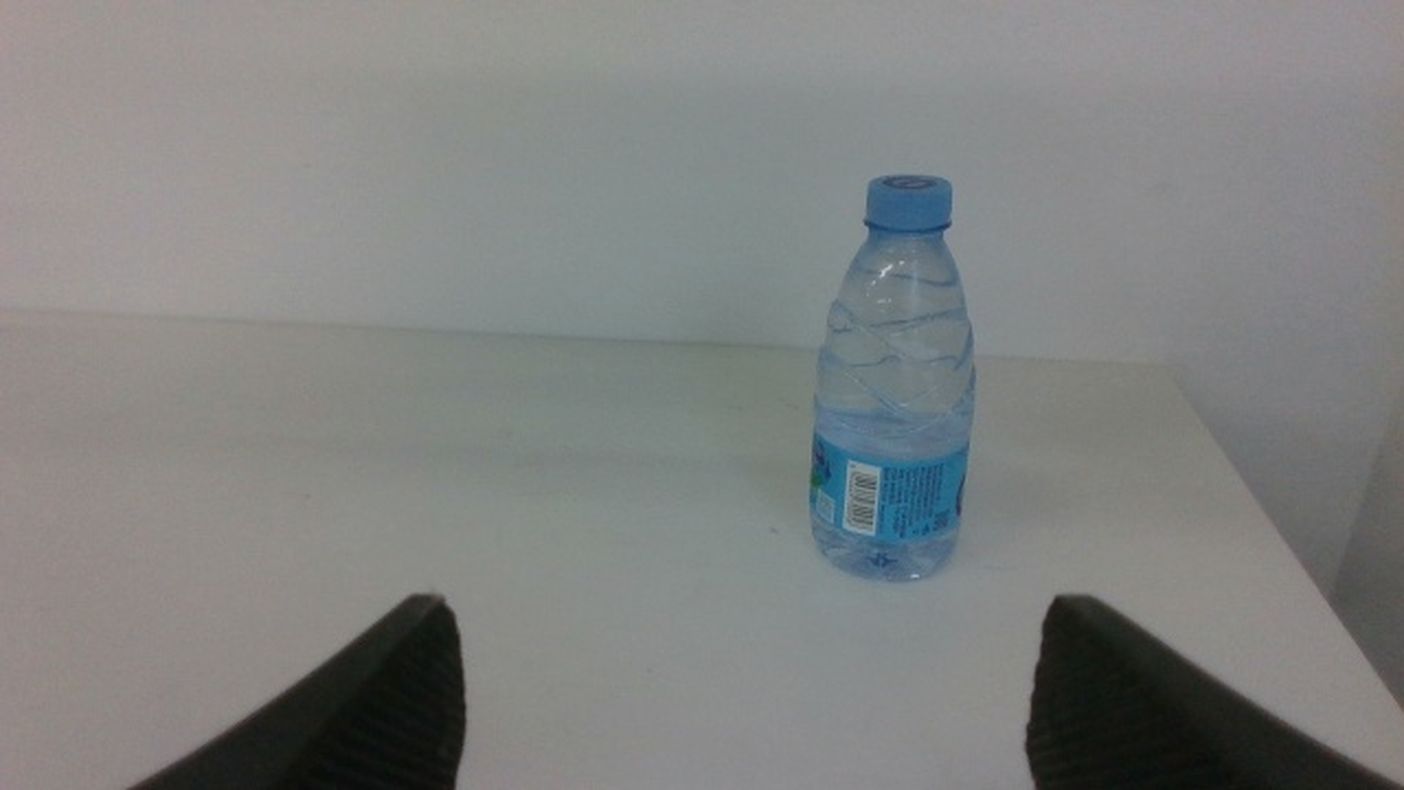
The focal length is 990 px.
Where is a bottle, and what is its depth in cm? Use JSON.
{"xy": [893, 391], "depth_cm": 38.2}
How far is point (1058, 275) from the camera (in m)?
0.61
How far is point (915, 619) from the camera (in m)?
0.39
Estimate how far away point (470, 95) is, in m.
0.60
